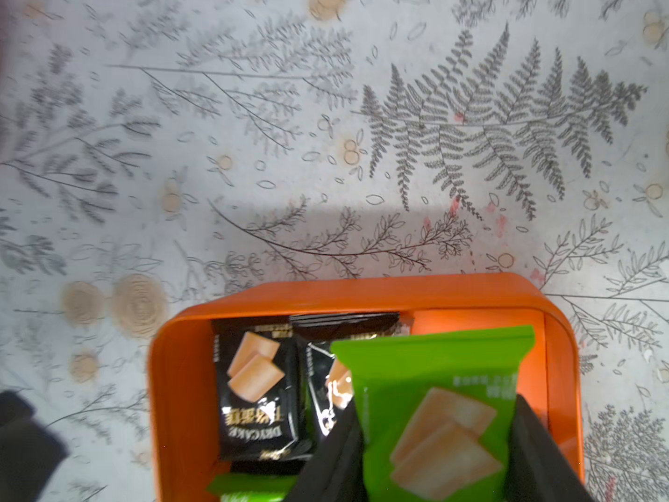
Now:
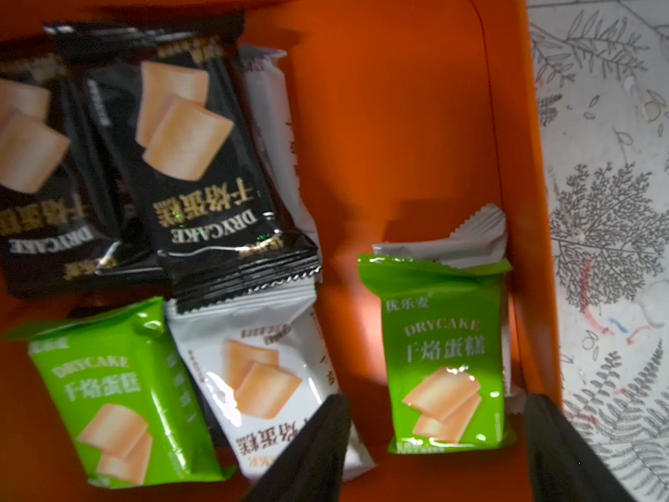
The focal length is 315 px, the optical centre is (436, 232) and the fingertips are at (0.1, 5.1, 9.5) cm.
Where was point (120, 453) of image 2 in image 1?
out of view
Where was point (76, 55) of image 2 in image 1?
[303, 329]
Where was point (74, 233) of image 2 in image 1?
[270, 429]
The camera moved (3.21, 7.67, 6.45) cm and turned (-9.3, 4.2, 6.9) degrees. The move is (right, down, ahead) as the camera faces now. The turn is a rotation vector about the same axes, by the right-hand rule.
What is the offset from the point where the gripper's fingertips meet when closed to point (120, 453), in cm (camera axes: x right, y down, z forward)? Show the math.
In image 1: out of view, so can't triangulate
Estimated depth ≈ 11.2 cm
Right of the camera ≈ -11.3 cm
Down from the camera ≈ 7.4 cm
From the fingertips = (right, down, depth) - fingertips = (-11.3, 7.4, 11.2) - (0.1, 5.1, 9.5) = (-11.4, 2.3, 1.7) cm
Is that point where the fingertips would close? no
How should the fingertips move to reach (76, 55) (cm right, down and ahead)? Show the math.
In image 1: (303, 329)
Lens distortion: small, but non-square pixels can throw off triangulation
Estimated depth ≈ 9.3 cm
Right of the camera ≈ -10.7 cm
Down from the camera ≈ -4.9 cm
From the fingertips = (right, down, depth) - fingertips = (-10.7, -4.9, 9.3) - (0.1, 5.1, 9.5) = (-10.8, -10.0, -0.2) cm
Is that point where the fingertips would close? no
